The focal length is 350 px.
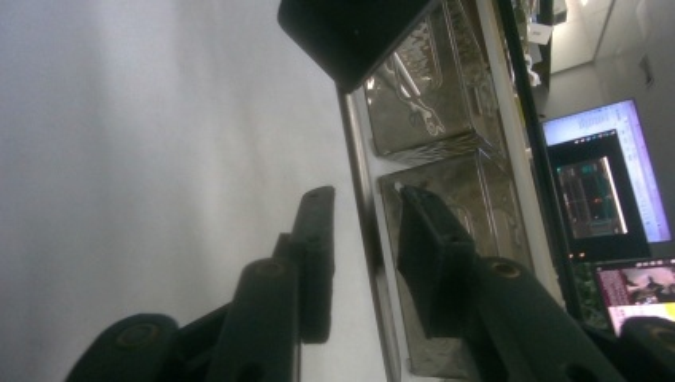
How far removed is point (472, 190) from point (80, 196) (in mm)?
210

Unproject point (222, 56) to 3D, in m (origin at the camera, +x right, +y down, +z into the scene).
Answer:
(-0.050, -0.060, 0.152)

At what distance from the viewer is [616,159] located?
1.519m

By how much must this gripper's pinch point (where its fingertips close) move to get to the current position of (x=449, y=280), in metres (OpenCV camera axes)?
(0.016, 0.011, -0.036)

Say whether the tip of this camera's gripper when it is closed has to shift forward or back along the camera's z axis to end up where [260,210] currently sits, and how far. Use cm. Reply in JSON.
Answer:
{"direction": "forward", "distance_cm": 4.2}

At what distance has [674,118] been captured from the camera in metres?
2.595

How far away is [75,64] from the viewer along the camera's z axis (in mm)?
101

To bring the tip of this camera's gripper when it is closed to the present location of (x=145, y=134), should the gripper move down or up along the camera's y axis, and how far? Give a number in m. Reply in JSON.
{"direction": "up", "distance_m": 0.028}

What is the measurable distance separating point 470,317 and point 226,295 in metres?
0.091

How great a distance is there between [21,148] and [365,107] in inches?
8.63

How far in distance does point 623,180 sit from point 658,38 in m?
2.115

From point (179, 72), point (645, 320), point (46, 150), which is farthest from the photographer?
point (179, 72)

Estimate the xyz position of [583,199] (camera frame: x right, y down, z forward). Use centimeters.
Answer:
(112.7, 3.3, 156.2)

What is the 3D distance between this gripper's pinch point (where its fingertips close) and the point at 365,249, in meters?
0.122

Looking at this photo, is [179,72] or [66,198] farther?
[179,72]

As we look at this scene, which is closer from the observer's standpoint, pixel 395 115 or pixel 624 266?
pixel 395 115

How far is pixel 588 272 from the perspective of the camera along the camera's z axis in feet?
4.544

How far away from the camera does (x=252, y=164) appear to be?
0.156m

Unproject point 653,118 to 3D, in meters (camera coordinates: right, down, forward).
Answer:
(2.465, -0.575, 2.666)

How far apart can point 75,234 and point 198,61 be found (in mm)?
81

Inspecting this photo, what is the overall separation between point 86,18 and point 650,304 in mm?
1752

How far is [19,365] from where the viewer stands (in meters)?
0.079

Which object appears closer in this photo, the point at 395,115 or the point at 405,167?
the point at 395,115

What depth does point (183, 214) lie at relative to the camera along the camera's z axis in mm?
122

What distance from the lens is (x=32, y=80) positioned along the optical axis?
0.091 meters

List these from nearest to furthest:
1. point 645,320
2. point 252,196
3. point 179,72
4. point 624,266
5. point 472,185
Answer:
point 645,320 < point 179,72 < point 252,196 < point 472,185 < point 624,266

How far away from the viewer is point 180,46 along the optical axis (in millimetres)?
134
